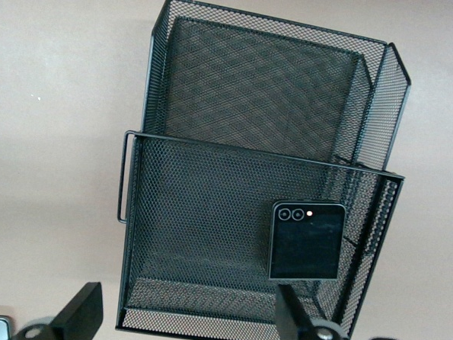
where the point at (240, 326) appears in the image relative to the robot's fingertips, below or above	below
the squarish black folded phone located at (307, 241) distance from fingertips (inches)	7
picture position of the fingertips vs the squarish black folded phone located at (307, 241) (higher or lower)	lower
